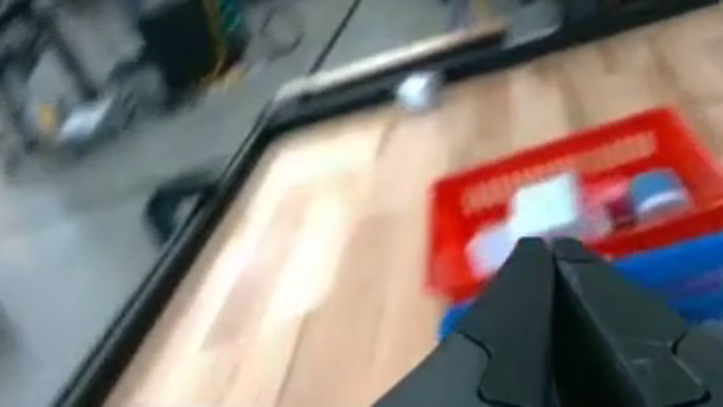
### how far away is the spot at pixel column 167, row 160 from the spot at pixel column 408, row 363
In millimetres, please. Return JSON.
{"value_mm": 3269}

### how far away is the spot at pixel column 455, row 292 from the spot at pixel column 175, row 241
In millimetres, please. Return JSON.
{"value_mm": 344}

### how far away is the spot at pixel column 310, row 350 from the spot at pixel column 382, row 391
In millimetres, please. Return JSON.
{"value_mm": 71}

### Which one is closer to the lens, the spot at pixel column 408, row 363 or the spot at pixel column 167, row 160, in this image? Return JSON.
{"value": "spot at pixel column 408, row 363"}

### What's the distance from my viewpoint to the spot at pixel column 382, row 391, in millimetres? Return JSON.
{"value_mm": 373}

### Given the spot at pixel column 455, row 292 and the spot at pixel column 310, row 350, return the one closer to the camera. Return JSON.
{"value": "spot at pixel column 455, row 292"}

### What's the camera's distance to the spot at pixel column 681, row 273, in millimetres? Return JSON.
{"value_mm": 277}

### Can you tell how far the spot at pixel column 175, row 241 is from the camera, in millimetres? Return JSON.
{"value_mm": 609}

